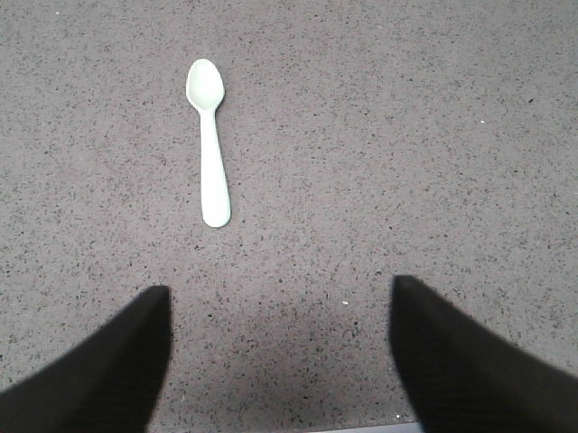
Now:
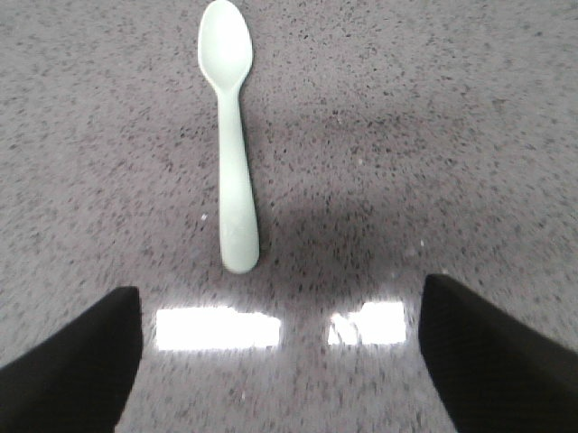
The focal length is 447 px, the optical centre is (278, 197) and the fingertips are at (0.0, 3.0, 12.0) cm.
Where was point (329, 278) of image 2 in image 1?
[282, 230]
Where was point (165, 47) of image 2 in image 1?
[163, 90]
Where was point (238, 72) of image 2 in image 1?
[214, 101]
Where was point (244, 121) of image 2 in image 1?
[218, 131]
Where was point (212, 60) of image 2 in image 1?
[196, 94]
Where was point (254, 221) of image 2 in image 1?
[226, 191]
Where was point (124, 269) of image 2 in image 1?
[126, 231]
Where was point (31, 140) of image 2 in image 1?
[60, 148]
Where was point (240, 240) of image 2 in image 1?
[216, 204]
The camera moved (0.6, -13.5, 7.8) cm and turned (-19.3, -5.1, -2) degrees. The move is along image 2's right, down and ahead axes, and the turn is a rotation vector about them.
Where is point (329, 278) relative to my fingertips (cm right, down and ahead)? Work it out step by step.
Match in image 1: (282, 230)
Lens distortion: small
Corrected for the turn = (282, 230) rotated by (19.3, 5.1, 2) degrees = (325, 77)
Shift in y = 77 - 278 = -201 px
Pixels from centre = 77 - 197 = -120 px
Depth = (focal length * move down - pixels from centre * move ahead) / shift = (447 * (-13.5) - (-120) * 7.8) / (-201) = (-6034.5 - (-936)) / (-201) = -5098.5 / (-201) = 25.4 cm
Right of the camera = (x - centre x) * depth / focal length = (329 - 278) * 25.4 / 447 = 2.9 cm
Down from the camera = (y - centre y) * depth / focal length = (278 - 197) * 25.4 / 447 = 4.6 cm
Offset = (right, down, depth) - fingertips = (2.9, 4.6, 25.4) - (0.0, 3.0, 12.0) = (2.9, 1.6, 13.4) cm
Between the fingers? no
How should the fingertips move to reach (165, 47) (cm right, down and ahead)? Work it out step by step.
Match in image 1: (163, 90)
Lens distortion: small
Corrected for the turn = (163, 90) rotated by (19.3, 5.1, 2) degrees = (198, -90)
Shift in y = -90 - 47 = -137 px
Pixels from centre = -90 - 197 = -287 px
Depth = (focal length * move down - pixels from centre * move ahead) / shift = (447 * (-13.5) - (-287) * 7.8) / (-137) = (-6034.5 - (-2238.6)) / (-137) = -3795.9 / (-137) = 27.7 cm
Right of the camera = (x - centre x) * depth / focal length = (165 - 278) * 27.7 / 447 = -7.0 cm
Down from the camera = (y - centre y) * depth / focal length = (47 - 197) * 27.7 / 447 = -9.3 cm
Offset = (right, down, depth) - fingertips = (-7.0, -9.3, 27.7) - (0.0, 3.0, 12.0) = (-7.0, -12.3, 15.7) cm
Between the fingers? no
